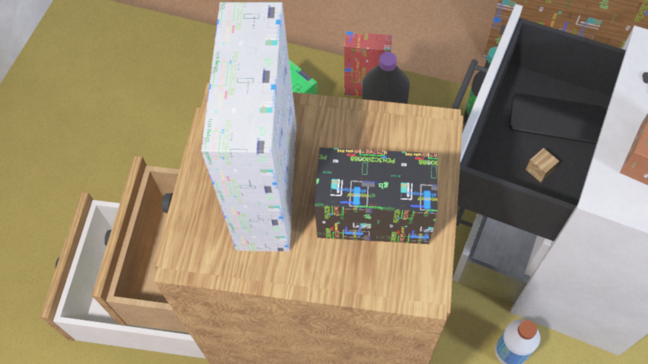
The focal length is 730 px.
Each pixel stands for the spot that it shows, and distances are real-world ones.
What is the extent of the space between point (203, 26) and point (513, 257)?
2.911 feet

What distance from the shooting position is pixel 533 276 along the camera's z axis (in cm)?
120.8

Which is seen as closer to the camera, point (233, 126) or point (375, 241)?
point (233, 126)

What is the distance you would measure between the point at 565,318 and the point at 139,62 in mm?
1070

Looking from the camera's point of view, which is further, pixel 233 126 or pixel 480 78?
pixel 480 78

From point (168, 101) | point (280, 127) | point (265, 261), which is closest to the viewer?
point (280, 127)

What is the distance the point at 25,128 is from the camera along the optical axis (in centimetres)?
160.4

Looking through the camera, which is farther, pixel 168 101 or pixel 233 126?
pixel 168 101

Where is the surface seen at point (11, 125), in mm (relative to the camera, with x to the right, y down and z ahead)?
(-688, -125, 1609)

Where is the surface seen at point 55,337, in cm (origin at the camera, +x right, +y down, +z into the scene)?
(-50.9, 29.5, 138.1)

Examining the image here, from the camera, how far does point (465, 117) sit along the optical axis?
5.124ft

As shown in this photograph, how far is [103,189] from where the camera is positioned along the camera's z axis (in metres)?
1.527

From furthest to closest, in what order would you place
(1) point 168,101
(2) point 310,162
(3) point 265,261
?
(1) point 168,101 → (2) point 310,162 → (3) point 265,261

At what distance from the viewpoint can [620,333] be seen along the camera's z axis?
1.251m

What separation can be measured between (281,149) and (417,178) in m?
0.145

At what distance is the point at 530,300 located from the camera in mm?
1291

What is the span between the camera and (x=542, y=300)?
1.272 m

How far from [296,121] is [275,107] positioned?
0.785ft

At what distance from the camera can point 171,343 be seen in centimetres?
113.2

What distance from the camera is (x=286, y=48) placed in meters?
0.721

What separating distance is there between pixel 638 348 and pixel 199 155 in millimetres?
936

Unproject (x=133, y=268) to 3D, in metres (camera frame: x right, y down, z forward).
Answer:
(-0.272, 0.124, 1.042)

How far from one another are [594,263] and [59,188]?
1062 mm
